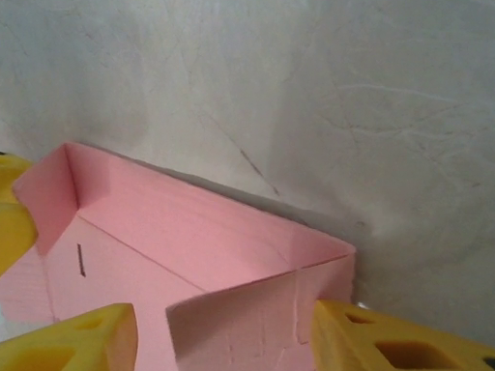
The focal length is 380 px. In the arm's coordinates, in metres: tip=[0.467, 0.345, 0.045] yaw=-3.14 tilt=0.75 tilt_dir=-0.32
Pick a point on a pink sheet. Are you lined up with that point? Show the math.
Pink sheet: pixel (222, 277)
Going straight down, the gripper lands at: (222, 323)
Error right in the picture ≈ -0.024 m
Error up in the picture ≈ -0.007 m (measured in the arm's xy plane; from this camera angle, the point appears above the landing spot)
Picture right, in the arm's axes = (cos(yaw), sin(yaw)) = (cos(-3.14), sin(-3.14)) = (-1.000, -0.002)
Picture up, in the arm's axes = (-sin(yaw), cos(yaw)) = (0.002, -1.000)
Move = error right · picture right + error up · picture up = -0.024 · (-1.000, -0.002) + (-0.007) · (0.002, -1.000) = (0.024, 0.007) m
Target = tip + move = (0.467, 0.345) + (0.024, 0.007) = (0.491, 0.352) m
Distance to move = √(0.024² + 0.007²) = 0.025 m
Lined up (within 0.02 m)? 0.025 ≥ 0.02, so no
